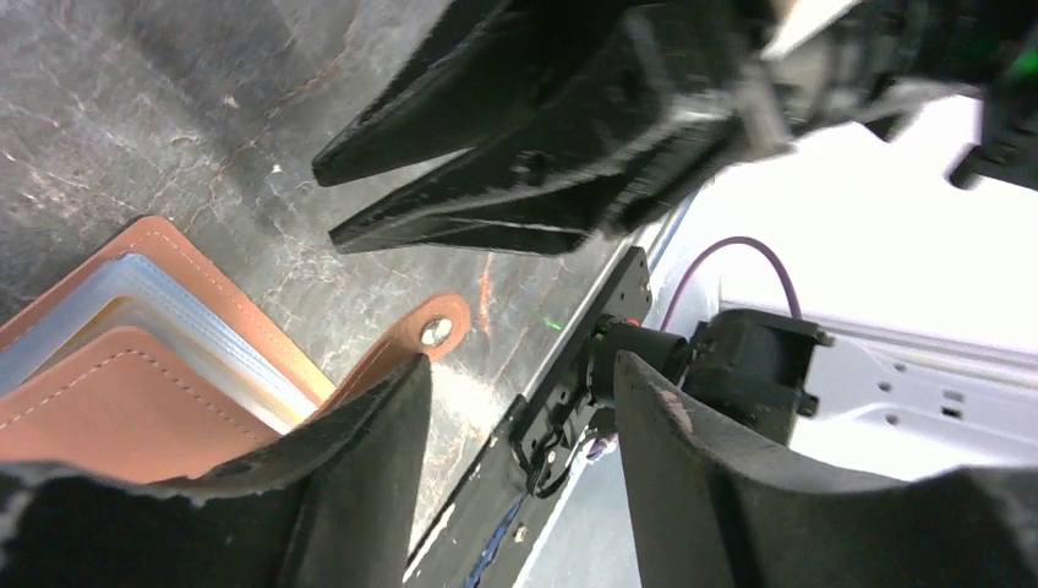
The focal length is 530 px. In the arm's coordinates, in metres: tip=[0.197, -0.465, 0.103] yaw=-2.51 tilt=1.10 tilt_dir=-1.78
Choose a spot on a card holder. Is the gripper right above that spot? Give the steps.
Card holder: at (116, 413)
Spot straight below the gripper: (319, 312)
Offset right in the image ≈ -0.068 m
Offset up in the image ≈ -0.012 m
Image right, in the arm's axes = (cos(yaw), sin(yaw)) = (cos(-2.51), sin(-2.51)) = (-0.807, -0.590)
Image up, in the arm's axes = (-sin(yaw), cos(yaw)) = (0.590, -0.807)
Move = offset right * image right + offset up * image up = -0.068 * (-0.807, -0.590) + (-0.012) * (0.590, -0.807) = (0.048, 0.050) m
Goal = tip + move = (0.197, -0.465) + (0.048, 0.050) = (0.245, -0.415) m
Length of the move = sqrt(0.048^2 + 0.050^2) = 0.069 m
Lined up (within 0.02 m)? 0.069 >= 0.02, so no
